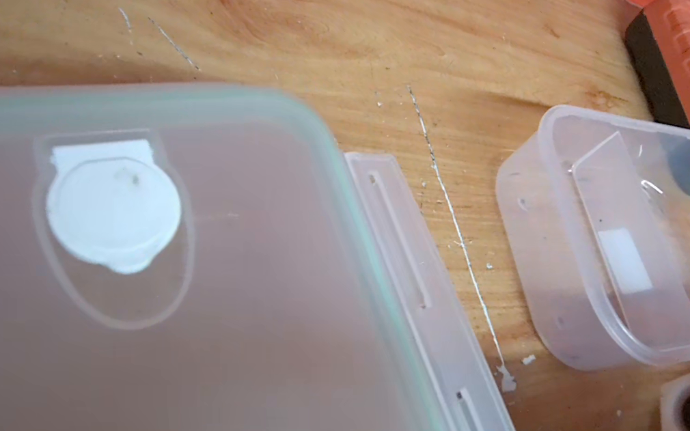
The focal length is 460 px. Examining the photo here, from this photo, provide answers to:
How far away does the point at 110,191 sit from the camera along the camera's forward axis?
193mm

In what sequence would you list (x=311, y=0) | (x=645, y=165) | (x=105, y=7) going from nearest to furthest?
(x=105, y=7) < (x=311, y=0) < (x=645, y=165)

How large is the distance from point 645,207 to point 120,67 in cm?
37.2

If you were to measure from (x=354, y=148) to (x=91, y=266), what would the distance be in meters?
0.14

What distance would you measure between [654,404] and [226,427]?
25.7 centimetres

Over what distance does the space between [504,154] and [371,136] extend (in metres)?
0.10

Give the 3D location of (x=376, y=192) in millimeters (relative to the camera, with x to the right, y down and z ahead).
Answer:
(18, -11, 243)

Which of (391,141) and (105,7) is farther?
(391,141)

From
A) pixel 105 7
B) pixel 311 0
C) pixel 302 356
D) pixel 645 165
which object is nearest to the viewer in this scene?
pixel 302 356

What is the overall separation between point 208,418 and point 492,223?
0.19m

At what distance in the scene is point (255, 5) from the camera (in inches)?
10.70

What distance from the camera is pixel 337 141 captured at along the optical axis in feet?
0.83

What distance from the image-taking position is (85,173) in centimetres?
19.3

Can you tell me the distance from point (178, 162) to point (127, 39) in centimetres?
6.5

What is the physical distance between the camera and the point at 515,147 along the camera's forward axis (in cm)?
31.5

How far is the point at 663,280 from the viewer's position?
0.32 metres

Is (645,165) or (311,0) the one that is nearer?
(311,0)

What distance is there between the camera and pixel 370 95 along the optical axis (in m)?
0.28

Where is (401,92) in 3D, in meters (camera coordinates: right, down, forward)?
(0.037, -0.072, 0.291)

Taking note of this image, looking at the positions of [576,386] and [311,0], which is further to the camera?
[311,0]

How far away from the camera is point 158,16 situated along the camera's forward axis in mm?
242

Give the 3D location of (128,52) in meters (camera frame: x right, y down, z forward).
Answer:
(-0.099, -0.070, 0.226)

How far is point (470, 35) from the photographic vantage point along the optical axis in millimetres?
348
